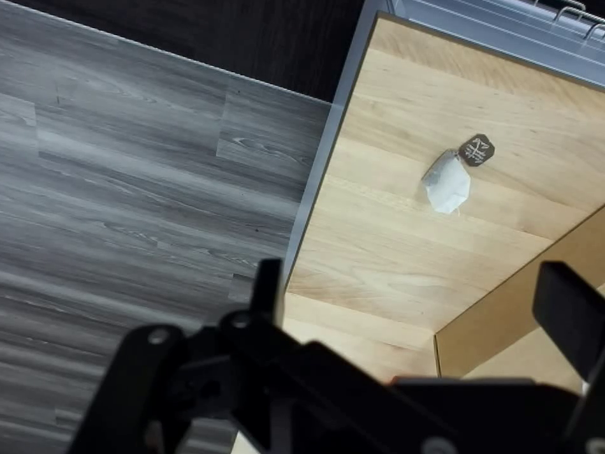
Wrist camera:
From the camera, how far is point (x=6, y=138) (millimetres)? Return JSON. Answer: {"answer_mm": 1490}
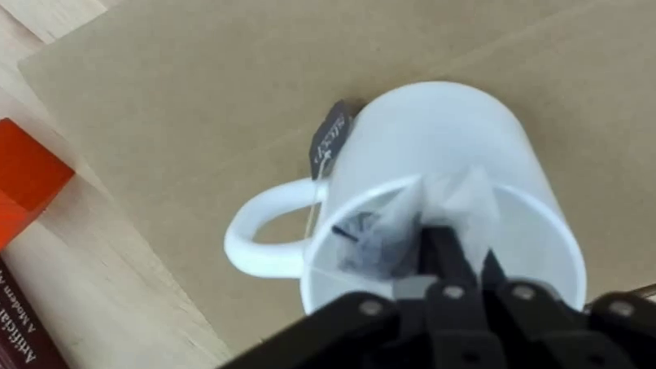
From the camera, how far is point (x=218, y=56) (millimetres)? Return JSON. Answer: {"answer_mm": 239}
